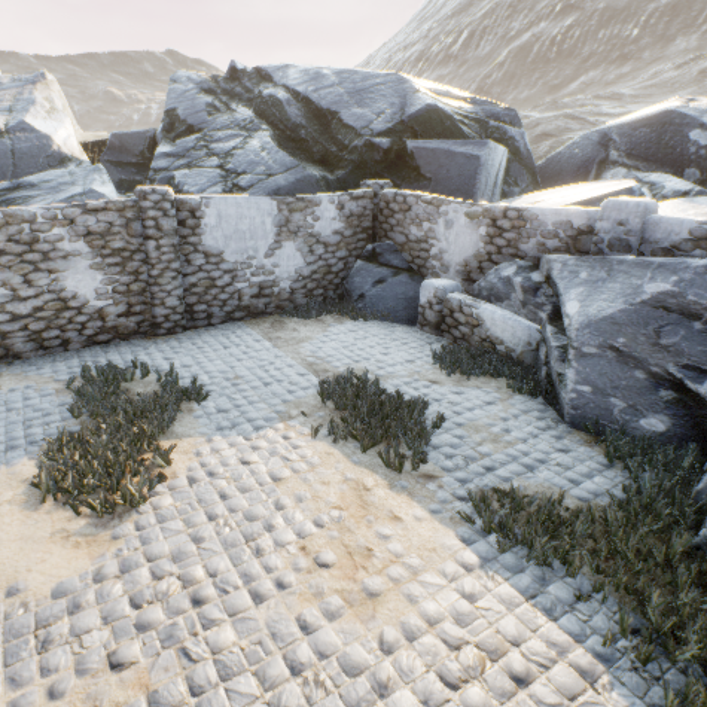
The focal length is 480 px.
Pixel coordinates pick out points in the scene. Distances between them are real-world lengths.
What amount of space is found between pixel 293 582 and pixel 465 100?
17.8 m

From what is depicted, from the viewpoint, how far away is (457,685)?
4016 mm

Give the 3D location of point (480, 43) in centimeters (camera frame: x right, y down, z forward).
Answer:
(2054, -5104, 7800)

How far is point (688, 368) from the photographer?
23.3 ft

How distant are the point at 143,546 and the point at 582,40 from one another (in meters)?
85.0

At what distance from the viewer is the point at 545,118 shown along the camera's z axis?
3782 cm

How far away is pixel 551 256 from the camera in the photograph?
9.08 meters

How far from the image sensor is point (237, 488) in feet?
19.6

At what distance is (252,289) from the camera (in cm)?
1156

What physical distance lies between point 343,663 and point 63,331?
334 inches

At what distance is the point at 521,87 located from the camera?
69.4 m

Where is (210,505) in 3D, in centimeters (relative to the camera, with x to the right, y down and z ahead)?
(-173, 181, 566)

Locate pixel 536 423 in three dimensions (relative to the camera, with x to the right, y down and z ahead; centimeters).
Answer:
(283, 108, 783)

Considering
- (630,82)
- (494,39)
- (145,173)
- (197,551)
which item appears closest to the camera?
(197,551)

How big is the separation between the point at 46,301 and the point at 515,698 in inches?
381

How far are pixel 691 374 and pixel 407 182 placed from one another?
983cm

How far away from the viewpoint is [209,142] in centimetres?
1577

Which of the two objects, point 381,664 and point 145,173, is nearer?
point 381,664

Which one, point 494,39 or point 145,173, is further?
point 494,39

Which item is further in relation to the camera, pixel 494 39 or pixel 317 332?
pixel 494 39

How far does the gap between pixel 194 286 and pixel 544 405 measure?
7623 millimetres

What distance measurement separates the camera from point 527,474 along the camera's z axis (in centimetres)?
662

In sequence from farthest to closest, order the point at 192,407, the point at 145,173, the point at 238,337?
the point at 145,173 > the point at 238,337 > the point at 192,407
